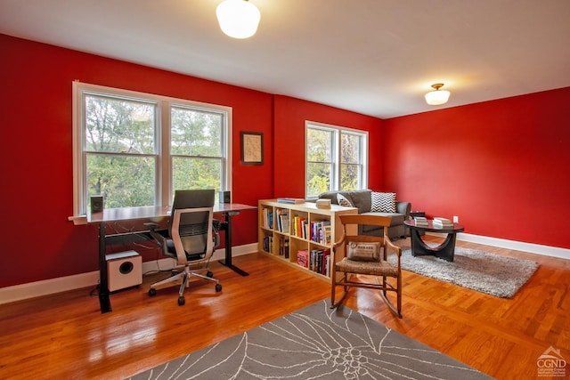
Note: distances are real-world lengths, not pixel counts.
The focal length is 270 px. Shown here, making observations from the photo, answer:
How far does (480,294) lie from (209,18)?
3.62m

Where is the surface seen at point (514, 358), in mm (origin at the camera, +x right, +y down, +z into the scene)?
(1512, 1110, 1812)

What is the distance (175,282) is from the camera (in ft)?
10.1

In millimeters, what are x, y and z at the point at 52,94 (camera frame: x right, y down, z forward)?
(-2318, -948, 2736)

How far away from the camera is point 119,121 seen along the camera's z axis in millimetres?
3162

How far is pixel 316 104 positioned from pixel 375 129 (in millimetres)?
1876

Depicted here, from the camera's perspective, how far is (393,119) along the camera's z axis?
610 cm

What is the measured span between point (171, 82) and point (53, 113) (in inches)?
49.9

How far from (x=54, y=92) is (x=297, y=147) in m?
3.16

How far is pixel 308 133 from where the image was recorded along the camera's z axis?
4.95 meters

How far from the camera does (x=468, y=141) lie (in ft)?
16.1

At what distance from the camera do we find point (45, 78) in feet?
8.87

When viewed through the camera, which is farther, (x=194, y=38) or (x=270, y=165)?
(x=270, y=165)

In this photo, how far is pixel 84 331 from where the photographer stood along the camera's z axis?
2111mm

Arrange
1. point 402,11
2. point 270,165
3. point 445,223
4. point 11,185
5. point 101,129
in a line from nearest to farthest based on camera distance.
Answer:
point 402,11 → point 11,185 → point 101,129 → point 445,223 → point 270,165

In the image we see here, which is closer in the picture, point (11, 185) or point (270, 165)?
point (11, 185)

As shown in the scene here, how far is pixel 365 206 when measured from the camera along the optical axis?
17.1ft

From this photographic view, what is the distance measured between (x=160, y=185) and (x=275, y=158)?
1756 mm

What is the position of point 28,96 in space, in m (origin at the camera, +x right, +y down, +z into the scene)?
(-2.45, -0.89, 2.63)

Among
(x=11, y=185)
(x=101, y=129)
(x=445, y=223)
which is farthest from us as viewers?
(x=445, y=223)

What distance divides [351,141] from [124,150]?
13.7ft

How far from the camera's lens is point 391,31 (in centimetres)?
243

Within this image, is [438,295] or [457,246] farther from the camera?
[457,246]
